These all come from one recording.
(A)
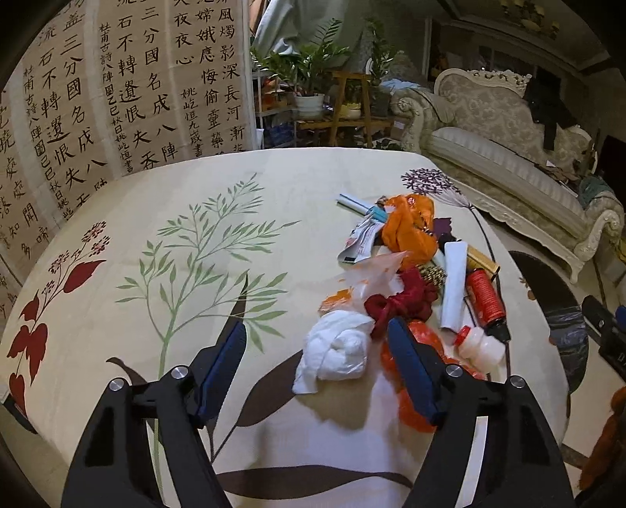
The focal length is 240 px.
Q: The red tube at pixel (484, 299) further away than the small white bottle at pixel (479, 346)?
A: Yep.
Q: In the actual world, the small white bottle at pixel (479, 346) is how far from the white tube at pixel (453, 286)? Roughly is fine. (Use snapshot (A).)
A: 2 inches.
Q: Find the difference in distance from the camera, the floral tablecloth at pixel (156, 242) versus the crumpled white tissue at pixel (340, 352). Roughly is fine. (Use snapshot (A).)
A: 4 inches.
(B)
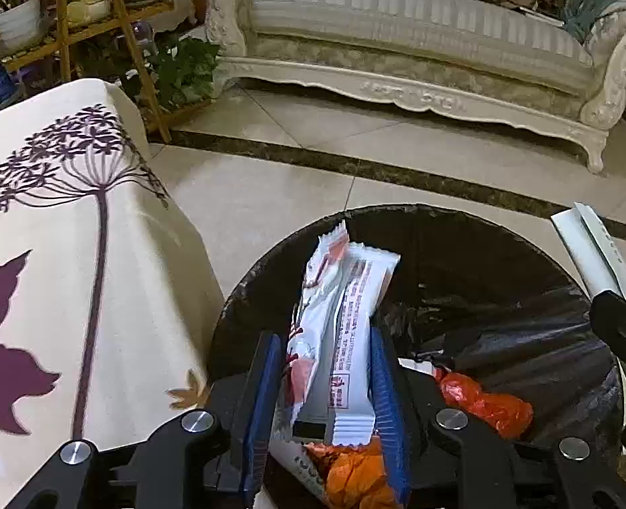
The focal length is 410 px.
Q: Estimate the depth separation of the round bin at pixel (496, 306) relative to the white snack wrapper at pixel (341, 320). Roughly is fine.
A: 8 inches.
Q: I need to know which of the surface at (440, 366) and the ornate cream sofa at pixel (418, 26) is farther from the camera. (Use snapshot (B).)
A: The ornate cream sofa at pixel (418, 26).
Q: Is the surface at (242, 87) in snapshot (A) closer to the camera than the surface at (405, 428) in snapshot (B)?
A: Nope.
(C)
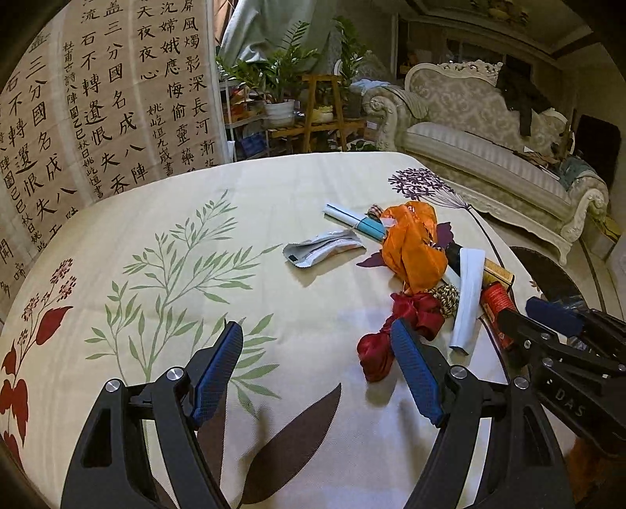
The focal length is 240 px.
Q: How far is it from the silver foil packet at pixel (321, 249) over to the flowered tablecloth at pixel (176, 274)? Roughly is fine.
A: 5 inches.
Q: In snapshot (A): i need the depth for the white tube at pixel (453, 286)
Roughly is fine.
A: 7 inches.
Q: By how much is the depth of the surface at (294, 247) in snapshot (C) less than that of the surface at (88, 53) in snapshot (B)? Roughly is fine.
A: 32 inches.
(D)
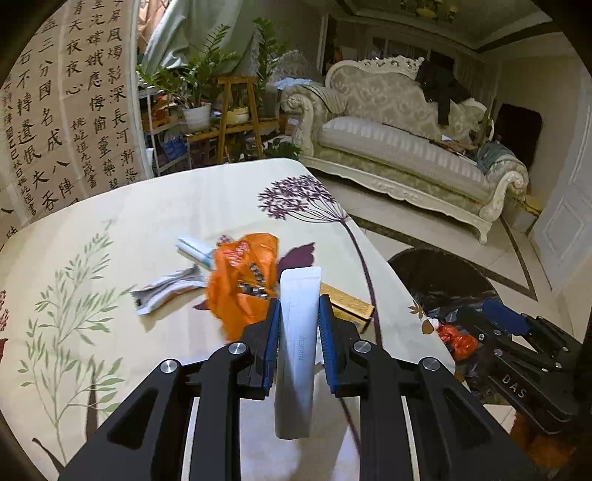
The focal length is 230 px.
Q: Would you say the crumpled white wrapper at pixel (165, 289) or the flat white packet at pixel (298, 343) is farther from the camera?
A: The crumpled white wrapper.
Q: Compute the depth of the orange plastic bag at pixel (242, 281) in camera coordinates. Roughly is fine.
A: 6 inches.
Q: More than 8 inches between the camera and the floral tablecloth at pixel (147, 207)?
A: Yep.
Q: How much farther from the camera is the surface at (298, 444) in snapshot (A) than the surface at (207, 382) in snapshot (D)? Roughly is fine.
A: 2 inches.
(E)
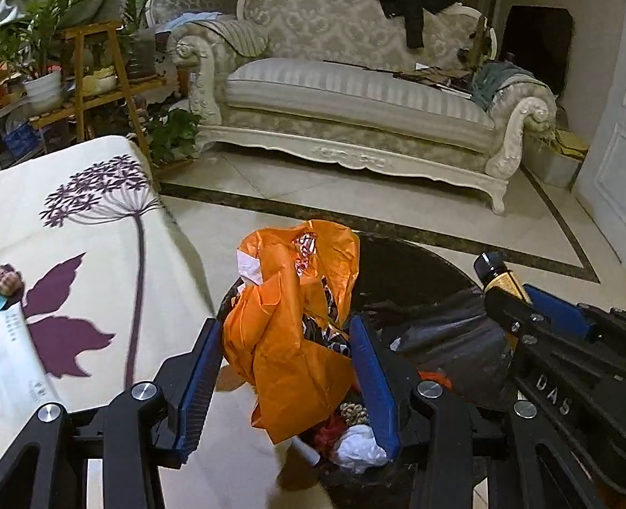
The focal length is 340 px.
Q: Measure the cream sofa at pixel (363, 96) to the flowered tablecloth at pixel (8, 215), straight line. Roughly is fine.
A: 54 inches.
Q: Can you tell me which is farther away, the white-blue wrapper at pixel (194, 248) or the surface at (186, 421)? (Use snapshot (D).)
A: The white-blue wrapper at pixel (194, 248).
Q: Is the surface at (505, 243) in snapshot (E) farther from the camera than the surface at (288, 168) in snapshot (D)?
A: Yep.
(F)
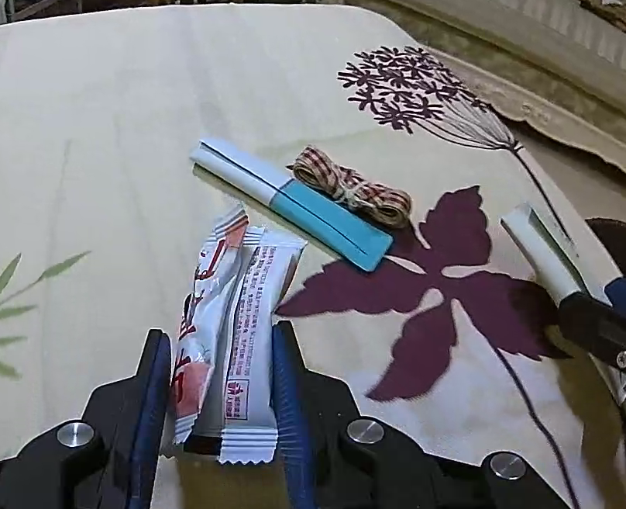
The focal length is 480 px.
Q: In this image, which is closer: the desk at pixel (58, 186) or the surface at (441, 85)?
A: The desk at pixel (58, 186).
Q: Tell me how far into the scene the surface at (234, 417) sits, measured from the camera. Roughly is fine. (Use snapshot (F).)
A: 4 inches.
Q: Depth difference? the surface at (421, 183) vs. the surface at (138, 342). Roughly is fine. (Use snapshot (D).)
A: 47 inches.
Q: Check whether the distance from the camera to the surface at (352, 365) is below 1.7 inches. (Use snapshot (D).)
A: Nope.
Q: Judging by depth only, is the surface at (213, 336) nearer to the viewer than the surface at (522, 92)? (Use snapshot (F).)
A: Yep.
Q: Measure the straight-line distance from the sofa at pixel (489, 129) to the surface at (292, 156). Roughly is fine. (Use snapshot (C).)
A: 76 inches.
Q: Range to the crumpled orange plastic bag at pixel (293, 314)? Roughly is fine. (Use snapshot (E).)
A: 4 inches.
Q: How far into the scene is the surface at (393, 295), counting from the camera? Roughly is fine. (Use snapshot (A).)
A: 7 inches.
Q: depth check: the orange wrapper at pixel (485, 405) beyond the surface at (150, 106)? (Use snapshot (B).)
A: Nope.
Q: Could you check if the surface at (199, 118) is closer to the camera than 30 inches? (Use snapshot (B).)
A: Nope.
